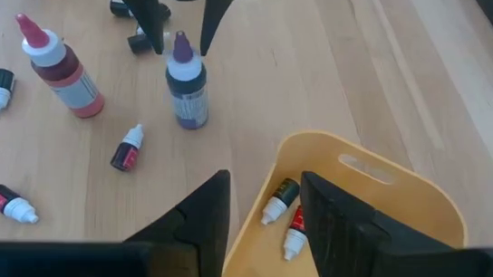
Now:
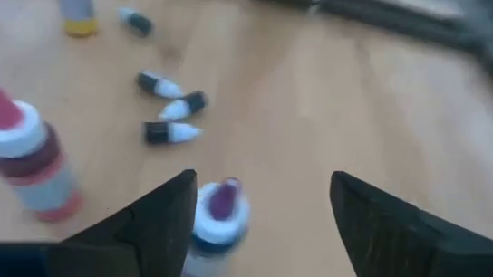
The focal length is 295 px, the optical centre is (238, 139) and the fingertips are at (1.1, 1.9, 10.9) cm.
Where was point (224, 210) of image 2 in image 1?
[185, 54]
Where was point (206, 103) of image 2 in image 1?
[170, 12]
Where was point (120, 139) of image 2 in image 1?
[114, 56]
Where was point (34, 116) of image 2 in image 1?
[55, 36]
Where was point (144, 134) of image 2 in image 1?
[129, 47]
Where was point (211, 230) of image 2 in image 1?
[180, 70]
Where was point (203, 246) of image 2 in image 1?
[180, 87]
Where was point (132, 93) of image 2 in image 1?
[110, 21]
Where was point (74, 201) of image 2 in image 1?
[98, 102]
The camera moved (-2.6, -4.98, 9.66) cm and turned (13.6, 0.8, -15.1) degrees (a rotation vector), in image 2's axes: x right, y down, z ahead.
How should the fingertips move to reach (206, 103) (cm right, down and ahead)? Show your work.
In image 1: (170, 12)
Lens distortion: small
With the camera's turn undone = (170, 12) rotated by (-13.6, -0.8, 15.1) degrees = (195, 75)
Shift in y = 75 - 103 = -28 px
Pixels from centre = 75 - 139 = -64 px
Depth = (focal length · move down - pixels from centre · move ahead) / shift = (295 · (-4.98) - (-64) · 9.66) / (-28) = (-1469.1 - (-618.24)) / (-28) = -850.86 / (-28) = 30.4 cm
Right of the camera = (x - centre x) · depth / focal length = (206 - 238) · 30.4 / 295 = -3.3 cm
Down from the camera = (y - centre y) · depth / focal length = (103 - 139) · 30.4 / 295 = -3.7 cm
Offset = (right, down, depth) - fingertips = (-3.3, -3.7, 30.4) - (1.1, 1.9, 10.9) = (-4.4, -5.6, 19.5) cm
Would closing now pinch that exact spot? no
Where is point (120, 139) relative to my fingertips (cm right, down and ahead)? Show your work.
In image 1: (114, 56)
Lens distortion: small
With the camera's turn undone = (114, 56) rotated by (-13.6, -0.8, 15.1) degrees = (131, 99)
Shift in y = 99 - 139 = -40 px
Pixels from centre = 99 - 139 = -40 px
Depth = (focal length · move down - pixels from centre · move ahead) / shift = (295 · (-4.98) - (-40) · 9.66) / (-40) = (-1469.1 - (-386.4)) / (-40) = -1082.7 / (-40) = 27.1 cm
Right of the camera = (x - centre x) · depth / focal length = (120 - 238) · 27.1 / 295 = -10.8 cm
Down from the camera = (y - centre y) · depth / focal length = (139 - 139) · 27.1 / 295 = 0.0 cm
Offset = (right, down, depth) - fingertips = (-10.8, 0.0, 27.1) - (1.1, 1.9, 10.9) = (-11.9, -1.9, 16.2) cm
Would closing now pinch that exact spot? no
